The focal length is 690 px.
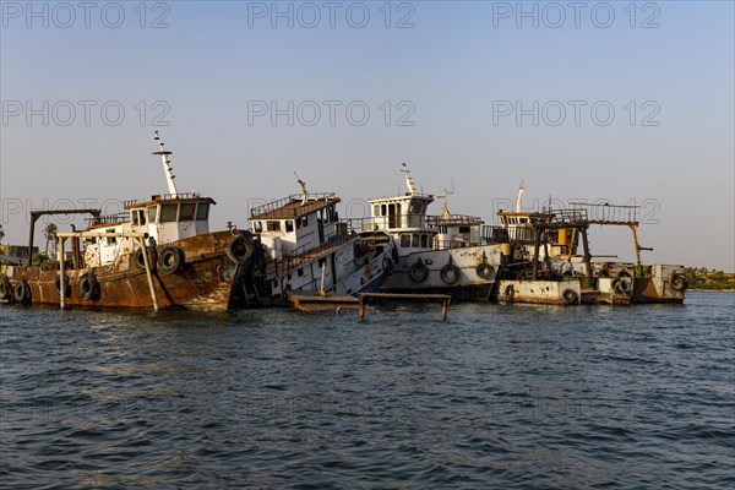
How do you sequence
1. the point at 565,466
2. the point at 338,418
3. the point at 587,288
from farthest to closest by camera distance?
the point at 587,288 > the point at 338,418 > the point at 565,466

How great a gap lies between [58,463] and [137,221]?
27510 mm

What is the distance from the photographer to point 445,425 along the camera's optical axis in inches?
572

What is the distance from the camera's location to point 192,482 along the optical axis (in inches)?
436

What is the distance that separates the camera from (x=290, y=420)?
1466 centimetres

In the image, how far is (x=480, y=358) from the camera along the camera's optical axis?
23266 mm

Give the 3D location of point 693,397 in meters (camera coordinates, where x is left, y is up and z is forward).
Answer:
(-8.46, -3.95, 18.02)

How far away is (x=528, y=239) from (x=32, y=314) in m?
39.6

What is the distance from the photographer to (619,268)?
4962 centimetres

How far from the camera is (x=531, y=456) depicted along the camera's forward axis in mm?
12617

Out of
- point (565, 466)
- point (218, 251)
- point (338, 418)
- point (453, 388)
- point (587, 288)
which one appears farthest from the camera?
point (587, 288)

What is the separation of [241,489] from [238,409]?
487 centimetres

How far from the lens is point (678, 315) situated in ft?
136

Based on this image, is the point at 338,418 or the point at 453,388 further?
the point at 453,388

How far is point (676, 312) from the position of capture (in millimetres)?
43000

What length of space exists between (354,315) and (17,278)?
24.3 metres

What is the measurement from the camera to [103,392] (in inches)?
682

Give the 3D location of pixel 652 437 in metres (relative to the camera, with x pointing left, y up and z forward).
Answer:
(-5.72, -3.88, 13.96)

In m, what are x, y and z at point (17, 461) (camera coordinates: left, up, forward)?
(5.99, -3.70, 11.91)

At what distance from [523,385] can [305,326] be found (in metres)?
13.0

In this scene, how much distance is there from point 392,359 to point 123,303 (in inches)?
747

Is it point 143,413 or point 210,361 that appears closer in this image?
point 143,413

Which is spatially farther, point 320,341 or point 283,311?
point 283,311
